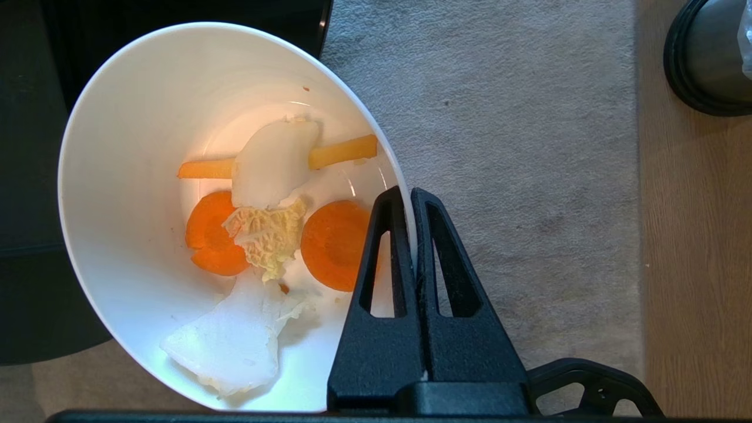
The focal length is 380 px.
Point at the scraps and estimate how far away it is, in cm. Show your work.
Position in the image: (270, 223)
Opposite edges: (264, 208), (276, 279)
Size in the image = √((276 - 264)² + (279 - 208)²) = 72 px
True size ≈ 2.8 cm
Depth = focal length × true size / size in the image = 380 × 2.8 / 72 = 14.8 cm
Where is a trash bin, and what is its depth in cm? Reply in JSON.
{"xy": [713, 53], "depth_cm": 57.5}
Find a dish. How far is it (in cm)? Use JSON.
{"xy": [134, 176], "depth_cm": 14.1}
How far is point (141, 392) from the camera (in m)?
0.942
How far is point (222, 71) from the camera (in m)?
0.125
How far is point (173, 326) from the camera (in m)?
0.143
